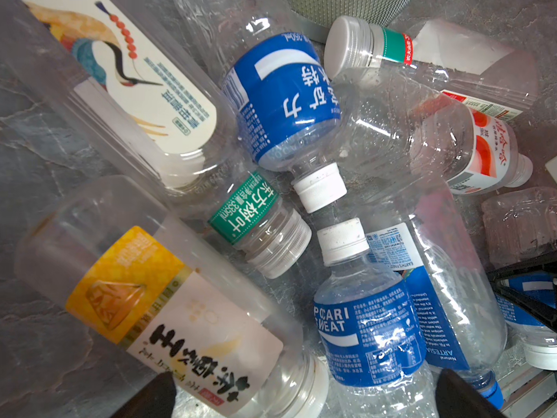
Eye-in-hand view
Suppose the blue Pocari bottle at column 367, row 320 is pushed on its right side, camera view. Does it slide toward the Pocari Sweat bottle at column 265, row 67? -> yes
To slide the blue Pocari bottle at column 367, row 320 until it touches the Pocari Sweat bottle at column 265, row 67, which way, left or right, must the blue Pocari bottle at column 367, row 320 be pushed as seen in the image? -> left
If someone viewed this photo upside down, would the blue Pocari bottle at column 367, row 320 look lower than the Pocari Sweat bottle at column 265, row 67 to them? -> no
